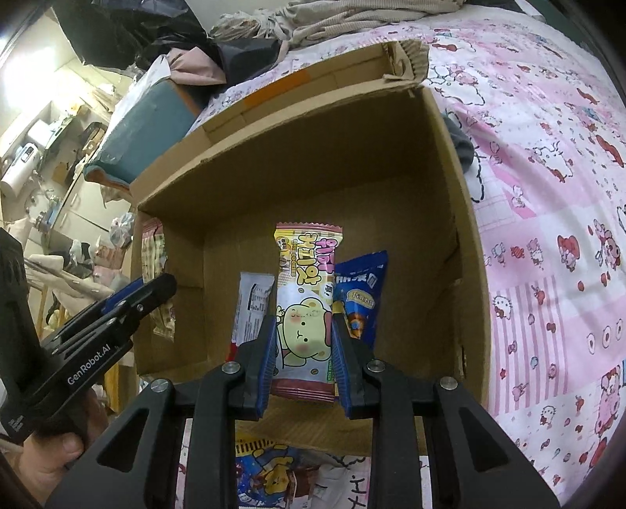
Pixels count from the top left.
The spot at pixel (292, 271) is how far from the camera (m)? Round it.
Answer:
0.12 meters
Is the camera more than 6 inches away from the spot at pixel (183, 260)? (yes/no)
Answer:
Yes
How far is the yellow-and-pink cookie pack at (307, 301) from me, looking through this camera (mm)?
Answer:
117 millimeters
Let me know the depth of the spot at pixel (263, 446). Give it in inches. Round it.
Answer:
6 inches
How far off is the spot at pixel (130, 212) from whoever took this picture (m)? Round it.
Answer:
2.02 meters
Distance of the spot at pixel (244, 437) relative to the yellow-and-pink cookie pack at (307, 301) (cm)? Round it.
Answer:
14 centimeters
